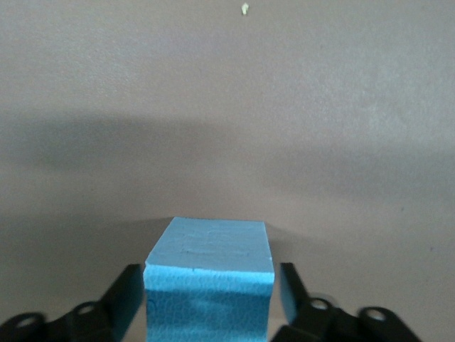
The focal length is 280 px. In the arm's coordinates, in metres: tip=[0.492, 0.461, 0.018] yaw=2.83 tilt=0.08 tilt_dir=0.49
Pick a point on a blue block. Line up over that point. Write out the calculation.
Blue block: pixel (210, 286)
Where the gripper would land: (211, 272)
Error right in the picture ≈ 0.005 m
Error up in the picture ≈ 0.021 m (measured in the arm's xy plane; from this camera angle, the point appears below the landing spot)
Picture right, in the arm's axes = (cos(yaw), sin(yaw)) = (cos(2.83), sin(2.83)) = (-0.952, 0.307)
Picture up, in the arm's axes = (-sin(yaw), cos(yaw)) = (-0.307, -0.952)
Move = error right · picture right + error up · picture up = 0.005 · (-0.952, 0.307) + 0.021 · (-0.307, -0.952) = (-0.011, -0.018) m
Target = tip + move = (0.492, 0.461) + (-0.011, -0.018) = (0.481, 0.443) m
Length of the move = √((-0.011)² + (-0.018)²) = 0.021 m
Already lined up (within 0.02 m)? 0.021 ≥ 0.02, so no
